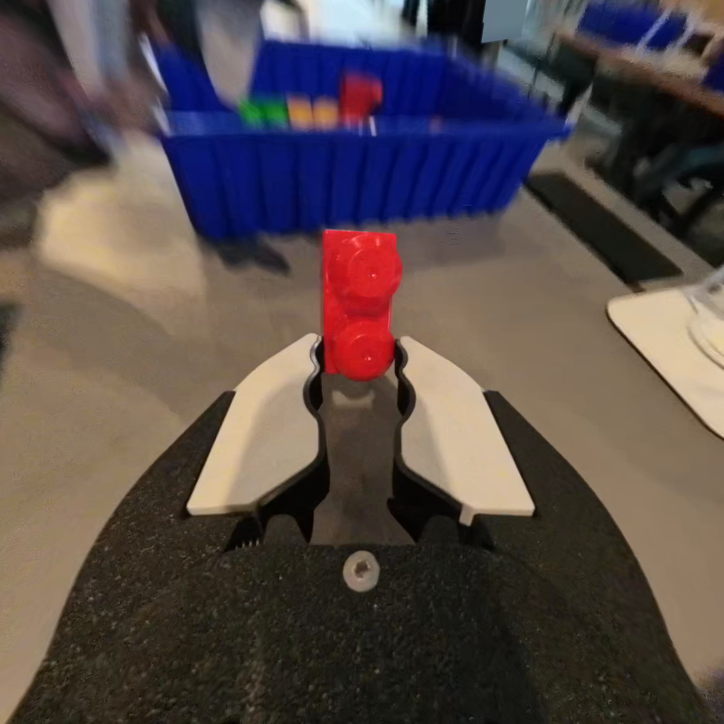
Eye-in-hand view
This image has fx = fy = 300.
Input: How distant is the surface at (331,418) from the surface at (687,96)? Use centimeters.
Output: 185.0
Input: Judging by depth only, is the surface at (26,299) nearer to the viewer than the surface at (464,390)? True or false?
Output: false
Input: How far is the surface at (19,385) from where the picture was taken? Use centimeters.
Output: 19.4
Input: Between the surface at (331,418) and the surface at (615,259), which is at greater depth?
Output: surface at (615,259)
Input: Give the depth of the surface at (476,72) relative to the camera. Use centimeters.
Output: 41.3
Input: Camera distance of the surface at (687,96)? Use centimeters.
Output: 113.2
